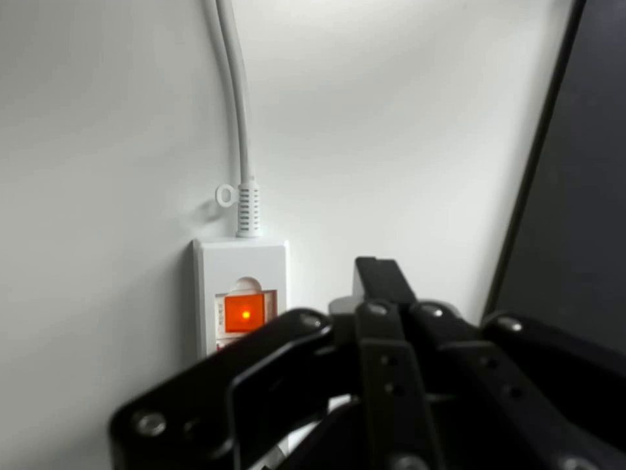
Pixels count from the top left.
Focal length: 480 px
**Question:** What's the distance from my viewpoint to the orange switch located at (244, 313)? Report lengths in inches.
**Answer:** 10.1 inches

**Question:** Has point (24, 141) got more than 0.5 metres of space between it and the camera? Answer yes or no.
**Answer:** no

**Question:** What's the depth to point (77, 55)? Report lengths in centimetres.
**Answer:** 24.3 centimetres

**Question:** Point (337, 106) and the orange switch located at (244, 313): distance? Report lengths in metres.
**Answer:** 0.136 metres

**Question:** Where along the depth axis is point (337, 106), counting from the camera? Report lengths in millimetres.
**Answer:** 292 millimetres

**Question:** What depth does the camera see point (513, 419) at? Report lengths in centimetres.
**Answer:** 8.1 centimetres

